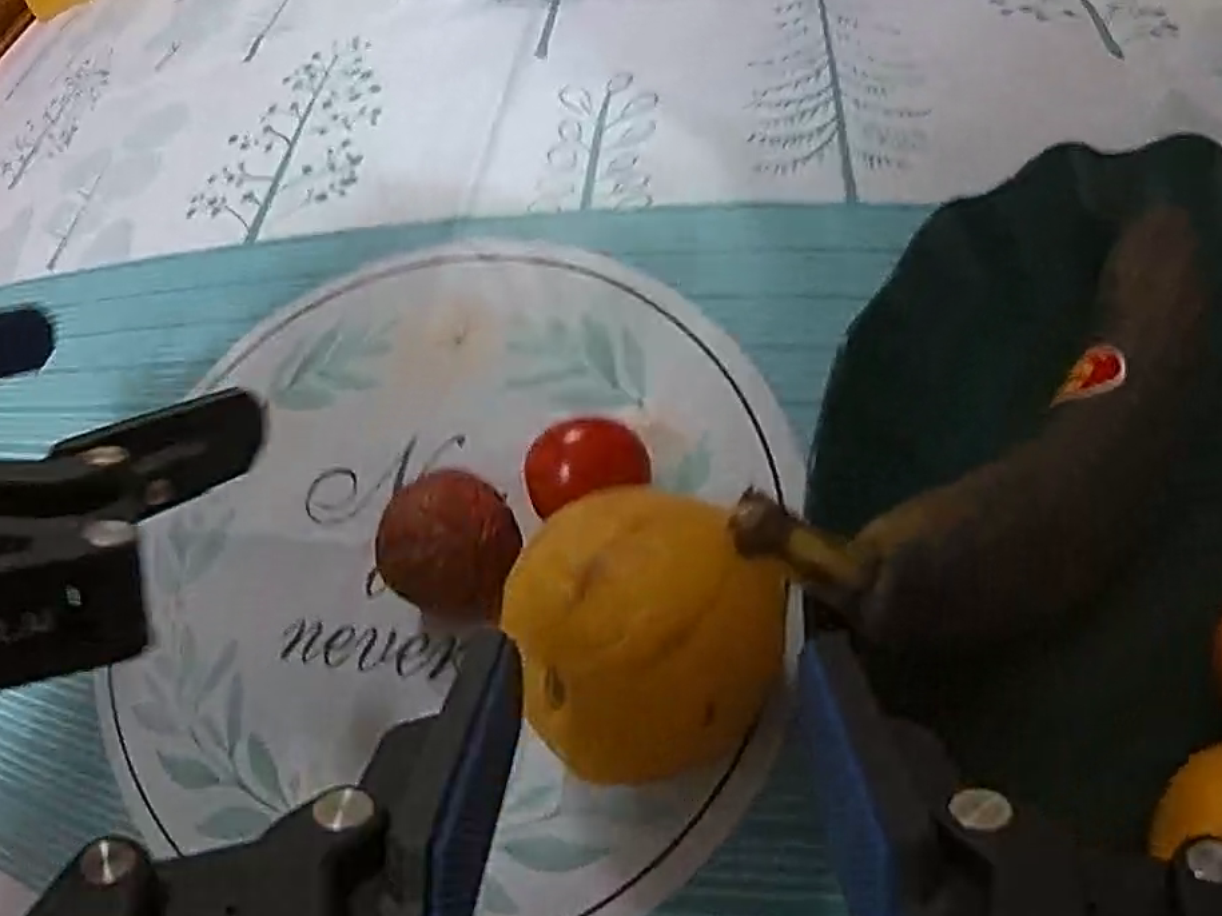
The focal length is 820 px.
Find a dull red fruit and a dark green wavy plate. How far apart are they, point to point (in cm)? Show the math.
Dull red fruit: pixel (450, 537), depth ≈ 16.6 cm
Dark green wavy plate: pixel (947, 369), depth ≈ 17.8 cm
Offset across the image ≈ 11.5 cm
Depth offset = 17.8 - 16.6 = 1.2 cm
Distance = √(offset across the image² + depth offset²) = √(11.5² + 1.2²) = 11.6 cm
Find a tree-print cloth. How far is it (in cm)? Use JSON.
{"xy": [813, 19], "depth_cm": 27.8}
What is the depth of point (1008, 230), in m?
0.189
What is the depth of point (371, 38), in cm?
32.1
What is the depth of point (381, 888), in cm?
7.0
